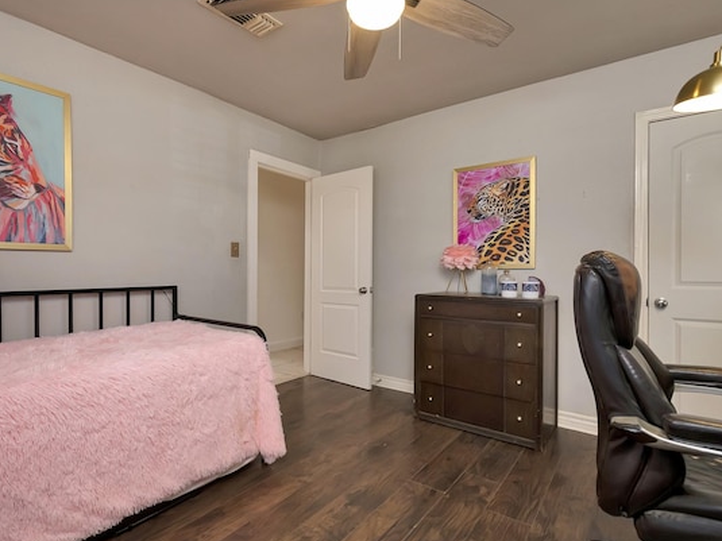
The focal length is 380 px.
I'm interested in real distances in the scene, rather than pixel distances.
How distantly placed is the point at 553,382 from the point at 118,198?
317 cm

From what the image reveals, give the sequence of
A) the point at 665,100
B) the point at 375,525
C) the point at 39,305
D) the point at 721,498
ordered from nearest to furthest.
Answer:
the point at 721,498, the point at 375,525, the point at 39,305, the point at 665,100

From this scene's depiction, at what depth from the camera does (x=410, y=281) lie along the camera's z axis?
11.1 feet

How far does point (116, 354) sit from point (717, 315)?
10.5ft

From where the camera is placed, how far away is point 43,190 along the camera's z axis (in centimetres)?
202

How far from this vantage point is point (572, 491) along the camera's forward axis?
1.91m

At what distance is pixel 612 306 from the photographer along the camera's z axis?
1.21 metres

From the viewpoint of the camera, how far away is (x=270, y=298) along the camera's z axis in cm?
483

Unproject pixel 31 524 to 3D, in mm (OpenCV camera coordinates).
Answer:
(-1117, 859, 1184)

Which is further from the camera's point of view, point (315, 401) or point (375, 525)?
point (315, 401)

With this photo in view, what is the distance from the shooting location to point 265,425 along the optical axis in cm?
194

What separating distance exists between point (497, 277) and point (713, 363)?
1.27 metres

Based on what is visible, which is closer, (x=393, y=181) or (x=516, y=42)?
(x=516, y=42)

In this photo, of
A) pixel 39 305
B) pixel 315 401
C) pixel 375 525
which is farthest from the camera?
pixel 315 401

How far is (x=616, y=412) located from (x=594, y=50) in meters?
2.27

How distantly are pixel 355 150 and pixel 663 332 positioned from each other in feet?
9.16

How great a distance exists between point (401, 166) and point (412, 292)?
1140 mm

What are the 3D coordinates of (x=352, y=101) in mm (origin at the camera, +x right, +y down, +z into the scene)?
(-78, -1354, 3048)

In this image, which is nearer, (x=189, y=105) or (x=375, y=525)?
(x=375, y=525)

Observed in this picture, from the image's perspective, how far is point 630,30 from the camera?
7.29 ft

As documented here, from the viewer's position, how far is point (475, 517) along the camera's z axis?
5.49ft

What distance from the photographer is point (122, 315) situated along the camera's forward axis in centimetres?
237

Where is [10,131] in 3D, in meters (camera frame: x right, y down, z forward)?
(-1.89, -0.75, 1.90)
